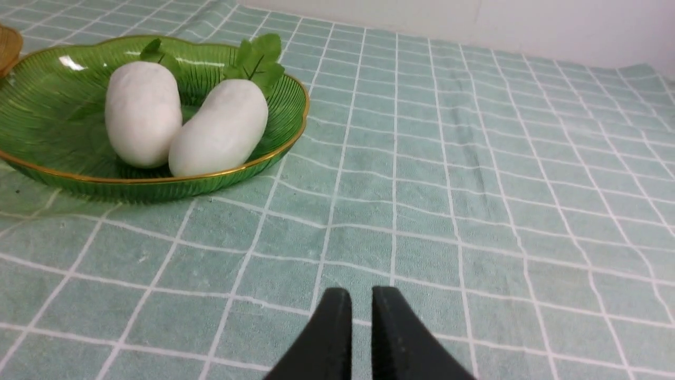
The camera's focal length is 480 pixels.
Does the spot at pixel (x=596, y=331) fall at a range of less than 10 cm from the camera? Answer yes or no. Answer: no
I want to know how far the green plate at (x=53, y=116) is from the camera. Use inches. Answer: Close to 16.1 in.
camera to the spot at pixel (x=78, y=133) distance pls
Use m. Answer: I'd estimate 0.403 m.
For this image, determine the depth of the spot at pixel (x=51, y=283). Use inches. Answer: I'd say 10.9 in.
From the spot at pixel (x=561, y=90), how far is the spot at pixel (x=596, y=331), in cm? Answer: It comes to 42.3 cm.
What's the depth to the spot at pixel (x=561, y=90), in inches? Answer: Roughly 25.0 in from the viewpoint.
